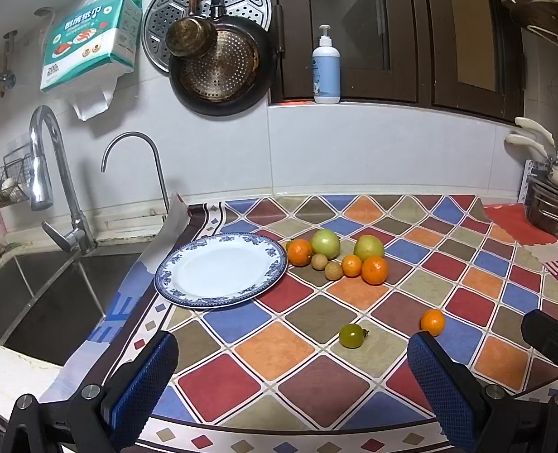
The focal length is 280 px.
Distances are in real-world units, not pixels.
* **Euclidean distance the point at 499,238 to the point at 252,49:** 66 centimeters
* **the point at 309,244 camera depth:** 45 centimeters
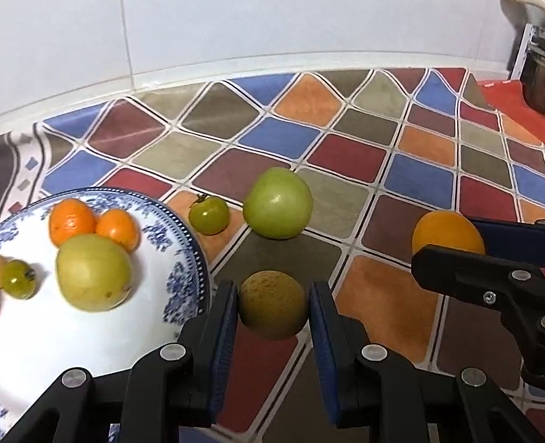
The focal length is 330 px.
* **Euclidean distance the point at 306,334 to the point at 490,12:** 64 centimeters
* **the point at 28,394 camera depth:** 14 centimeters
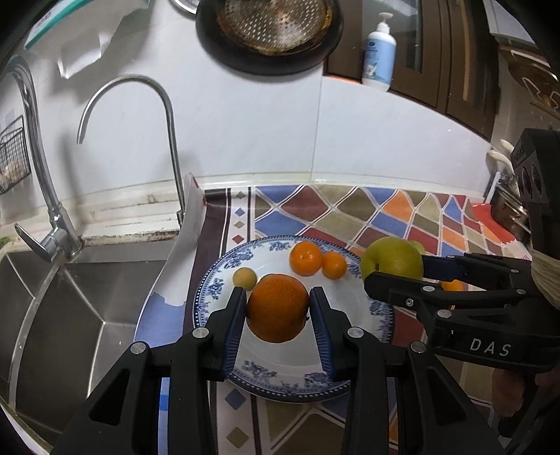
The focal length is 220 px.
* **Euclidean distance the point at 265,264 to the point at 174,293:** 12 centimeters
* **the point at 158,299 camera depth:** 22 centimeters
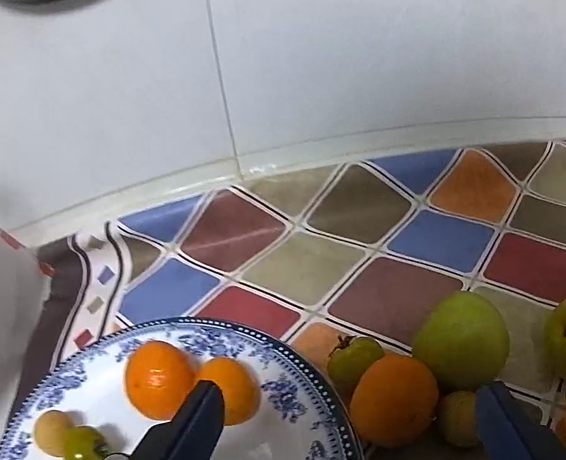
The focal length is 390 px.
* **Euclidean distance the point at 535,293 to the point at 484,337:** 10 centimeters
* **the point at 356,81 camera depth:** 31 centimeters
